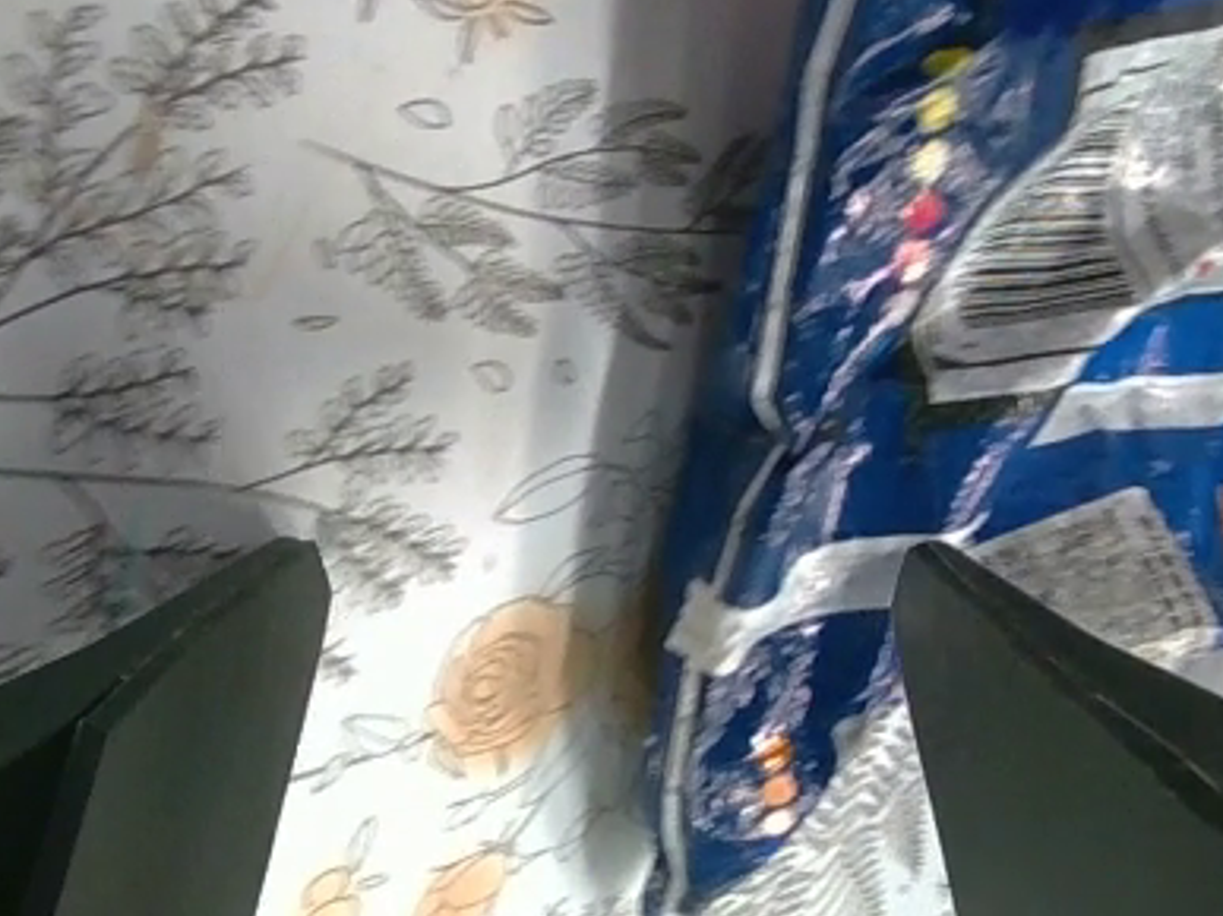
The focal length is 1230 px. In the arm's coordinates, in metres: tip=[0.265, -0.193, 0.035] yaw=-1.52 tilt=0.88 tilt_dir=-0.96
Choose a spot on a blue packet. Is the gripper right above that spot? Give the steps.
Blue packet: pixel (1091, 251)
Where the gripper would land: (460, 484)
Gap right in the picture ≈ 0.098 m
Gap up in the picture ≈ 0.019 m
Picture right, in the arm's axes = (cos(yaw), sin(yaw)) = (cos(-1.52), sin(-1.52)) = (0.051, -0.999)
Picture up, in the arm's axes = (-sin(yaw), cos(yaw)) = (0.999, 0.051)
Move = gap right * picture right + gap up * picture up = 0.098 * (0.051, -0.999) + 0.019 * (0.999, 0.051) = (0.024, -0.097) m
Goal = tip + move = (0.265, -0.193) + (0.024, -0.097) = (0.289, -0.290) m
Length of the move = sqrt(0.024^2 + (-0.097)^2) = 0.100 m
Lined up (within 0.02 m)? 0.100 >= 0.02, so no
